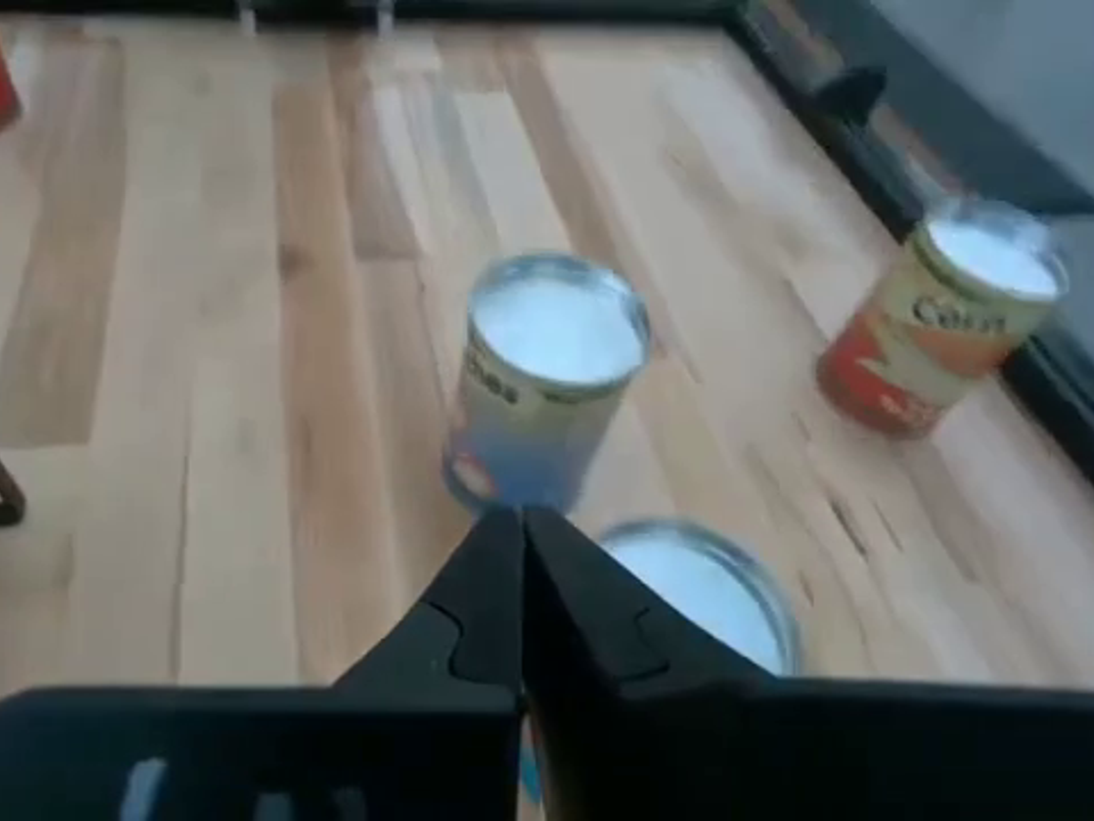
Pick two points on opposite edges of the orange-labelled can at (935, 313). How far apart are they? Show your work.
Real span ≈ 6.6 cm
Edges: (882, 274), (1002, 362)
Span in the image = sqrt((1002 - 882)^2 + (362 - 274)^2) = 149 px
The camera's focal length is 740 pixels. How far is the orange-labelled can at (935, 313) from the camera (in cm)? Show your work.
Distance = focal length * real span / span in the image = 740 * 6.6 / 149 = 32.8 cm
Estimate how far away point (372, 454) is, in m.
0.344
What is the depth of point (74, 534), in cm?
30.4
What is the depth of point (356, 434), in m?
0.351
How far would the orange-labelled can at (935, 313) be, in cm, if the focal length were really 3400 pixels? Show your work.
Distance = focal length * real span / span in the image = 3400 * 6.6 / 149 = 150.6 cm
